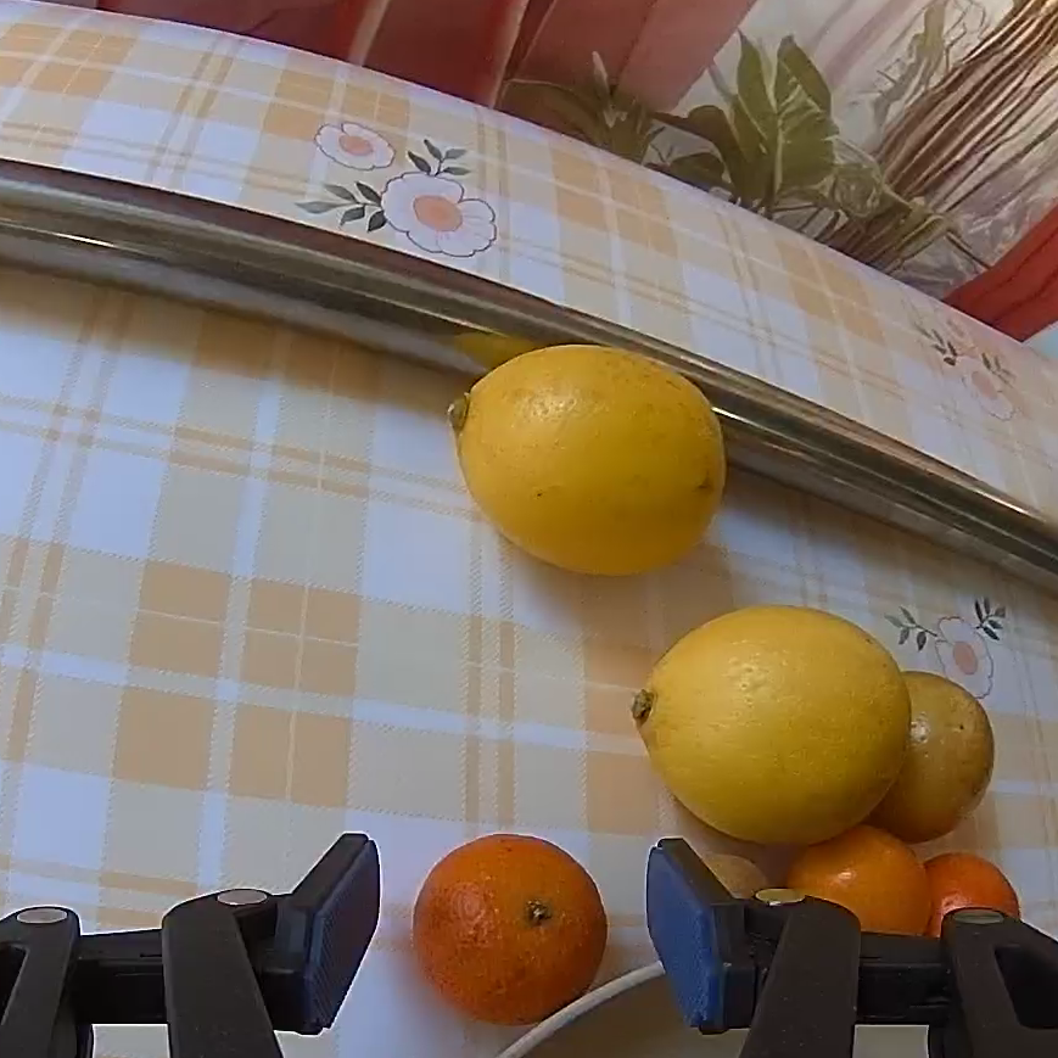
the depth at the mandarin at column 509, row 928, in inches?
6.3 in.
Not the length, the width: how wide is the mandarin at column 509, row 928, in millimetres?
38 mm.
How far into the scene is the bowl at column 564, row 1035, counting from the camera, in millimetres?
158 mm.
